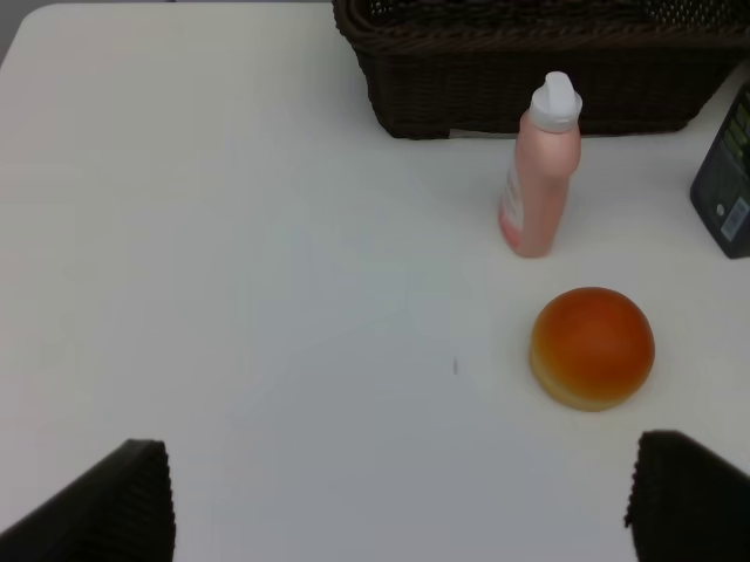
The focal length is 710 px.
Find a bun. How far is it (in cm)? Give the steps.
Position in the image: (591, 348)
Edge pixels: (530, 350), (654, 350)
Apparent size = 654 - 530 = 124 px
Actual size ≈ 6.6 cm
Distance = focal length * actual size / apparent size = 710 * 6.6 / 124 = 37.8 cm
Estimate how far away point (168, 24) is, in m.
0.620
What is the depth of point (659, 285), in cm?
46.9
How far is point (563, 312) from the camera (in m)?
0.401
